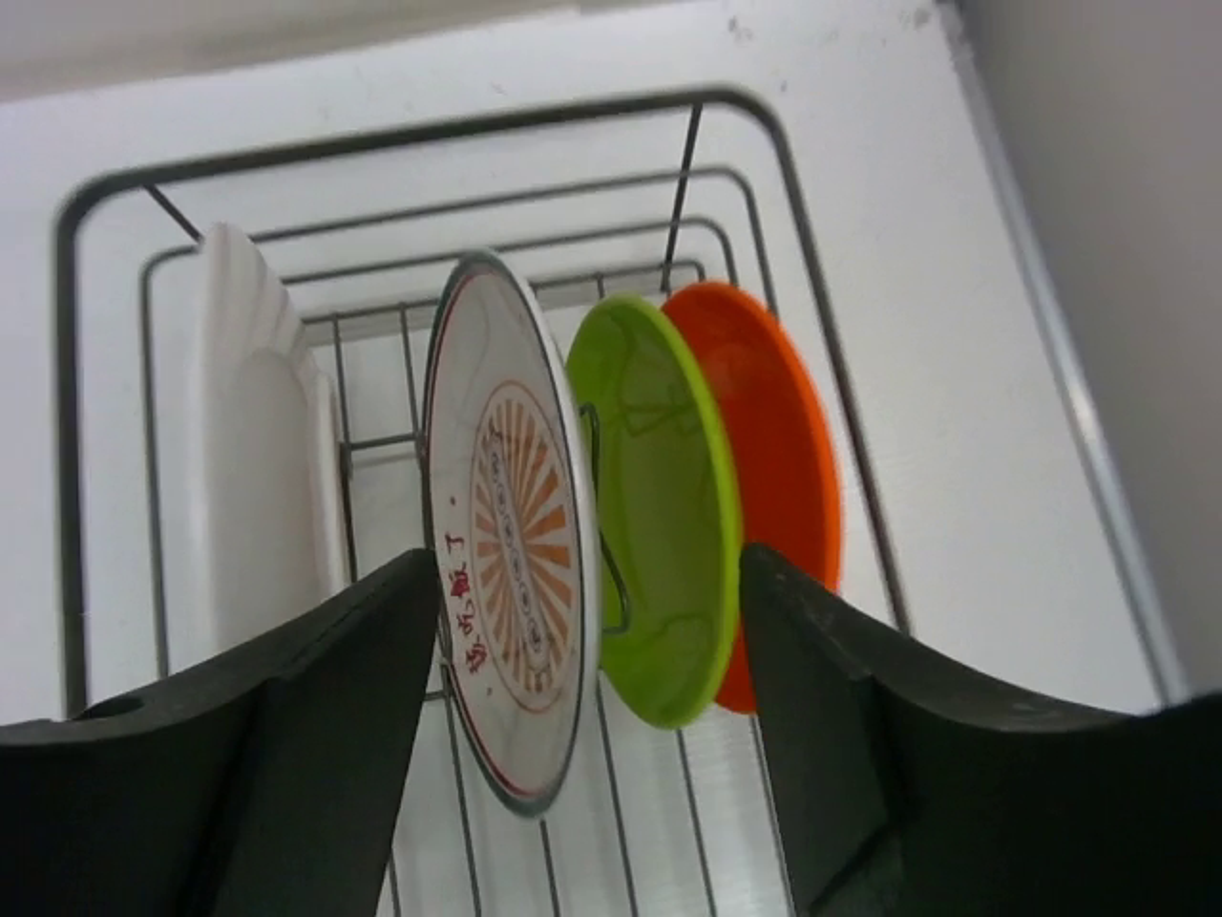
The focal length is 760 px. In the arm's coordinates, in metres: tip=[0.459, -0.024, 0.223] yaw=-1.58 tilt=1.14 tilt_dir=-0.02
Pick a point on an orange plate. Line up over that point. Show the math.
Orange plate: at (753, 367)
Where the gripper would land: (600, 620)
Gap right in the picture ~ 0.048 m
Gap up in the picture ~ 0.068 m
Picture right, in the arm's axes = (cos(yaw), sin(yaw)) = (cos(-1.58), sin(-1.58)) = (-0.009, -1.000)
Picture up, in the arm's axes = (-sin(yaw), cos(yaw)) = (1.000, -0.009)
Move = gap right * picture right + gap up * picture up = 0.048 * (-0.009, -1.000) + 0.068 * (1.000, -0.009) = (0.068, -0.049) m
New position = tip + move = (0.459, -0.024) + (0.068, -0.049) = (0.527, -0.073) m
Distance to move = sqrt(0.068**2 + (-0.049)**2) = 0.084 m
Lined up before the move (within 0.02 m)? 0.084 >= 0.02, so no
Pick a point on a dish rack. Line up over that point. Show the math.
Dish rack: at (646, 195)
Where the gripper would land: (600, 620)
Gap right in the picture ~ 0.024 m
Gap up in the picture ~ 0.206 m
Picture right, in the arm's axes = (cos(yaw), sin(yaw)) = (cos(-1.58), sin(-1.58)) = (-0.009, -1.000)
Picture up, in the arm's axes = (-sin(yaw), cos(yaw)) = (1.000, -0.009)
Move = gap right * picture right + gap up * picture up = 0.024 * (-0.009, -1.000) + 0.206 * (1.000, -0.009) = (0.206, -0.026) m
New position = tip + move = (0.459, -0.024) + (0.206, -0.026) = (0.665, -0.050) m
Distance to move = sqrt(0.206**2 + (-0.026)**2) = 0.208 m
Lined up before the move (within 0.02 m)? 0.208 >= 0.02, so no
